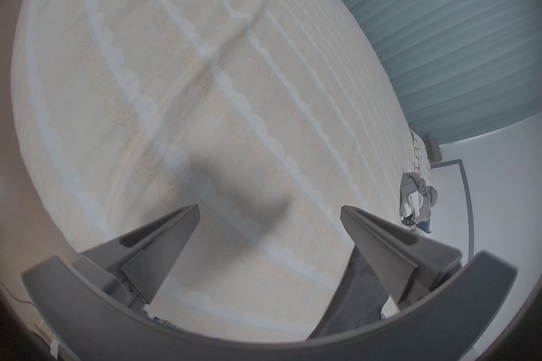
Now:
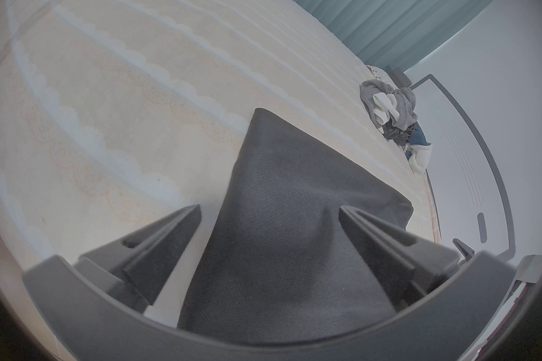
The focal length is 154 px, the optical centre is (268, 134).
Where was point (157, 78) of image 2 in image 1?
[335, 226]
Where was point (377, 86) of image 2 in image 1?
[415, 180]
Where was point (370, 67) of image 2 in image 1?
[414, 133]
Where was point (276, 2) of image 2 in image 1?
[372, 70]
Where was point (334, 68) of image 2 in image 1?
[394, 162]
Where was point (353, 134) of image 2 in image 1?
hidden
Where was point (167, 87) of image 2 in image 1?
[338, 232]
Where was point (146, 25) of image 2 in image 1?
[329, 165]
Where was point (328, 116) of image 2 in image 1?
hidden
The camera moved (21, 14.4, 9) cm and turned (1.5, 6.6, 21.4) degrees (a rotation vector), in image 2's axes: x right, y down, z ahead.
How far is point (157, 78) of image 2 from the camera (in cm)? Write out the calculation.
In image 1: (335, 226)
Lens distortion: too large to triangulate
Depth by eye ≈ 10.8 cm
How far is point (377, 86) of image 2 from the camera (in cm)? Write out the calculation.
In image 1: (415, 180)
Lens distortion: too large to triangulate
Depth by eye ≈ 44.2 cm
